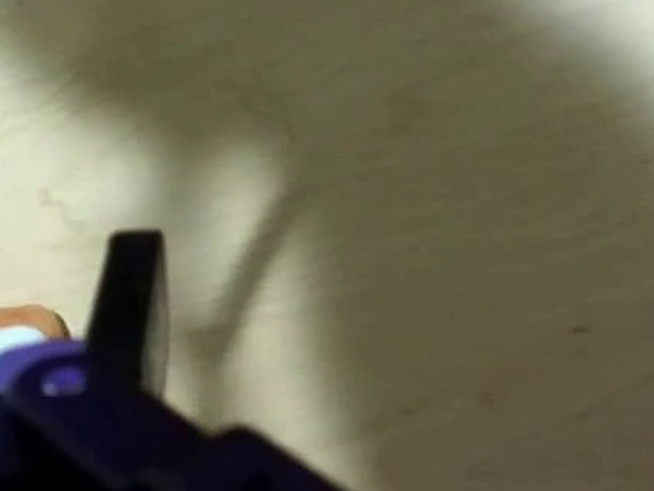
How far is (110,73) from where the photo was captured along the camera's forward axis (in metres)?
0.401

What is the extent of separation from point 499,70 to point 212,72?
101mm

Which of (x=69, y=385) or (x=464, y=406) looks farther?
(x=464, y=406)

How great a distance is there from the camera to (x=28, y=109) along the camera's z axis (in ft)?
1.334

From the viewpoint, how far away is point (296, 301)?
0.406 m

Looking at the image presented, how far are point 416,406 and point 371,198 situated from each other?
2.99 inches

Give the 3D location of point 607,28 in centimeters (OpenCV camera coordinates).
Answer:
(9.4, -7.3, 37.8)

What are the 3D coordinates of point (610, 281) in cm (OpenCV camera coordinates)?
(9.7, 1.2, 39.1)

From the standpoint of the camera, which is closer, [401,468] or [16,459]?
[16,459]

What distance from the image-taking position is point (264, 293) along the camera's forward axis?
1.334 ft

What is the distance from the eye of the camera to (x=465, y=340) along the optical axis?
1.314ft

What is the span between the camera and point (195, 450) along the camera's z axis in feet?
0.323

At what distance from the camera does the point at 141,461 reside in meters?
0.100

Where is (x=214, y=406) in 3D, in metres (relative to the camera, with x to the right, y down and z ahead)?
(-0.042, 0.059, 0.415)

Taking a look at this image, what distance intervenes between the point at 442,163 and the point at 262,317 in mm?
86

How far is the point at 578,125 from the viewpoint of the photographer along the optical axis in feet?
1.260

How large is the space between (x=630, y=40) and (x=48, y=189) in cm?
21.4

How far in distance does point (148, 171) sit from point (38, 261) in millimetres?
55

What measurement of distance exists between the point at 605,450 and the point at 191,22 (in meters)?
0.209

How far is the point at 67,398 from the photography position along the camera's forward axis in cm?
11.3
